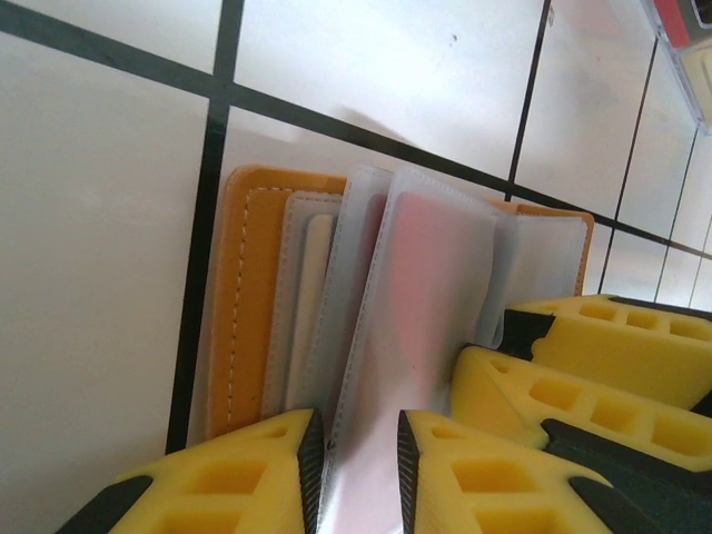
Prompt: The pink credit card at [428, 289]: how far in front of the fingers, along the direction the hand points?
Response: approximately 2.4 centimetres

Prompt: Left or right: which way must the jaws travel to line up with the pink credit card at [428, 289]?
Response: right

Prompt: To point my fingers straight at the pink credit card at [428, 289], up or down in my image?
Response: up

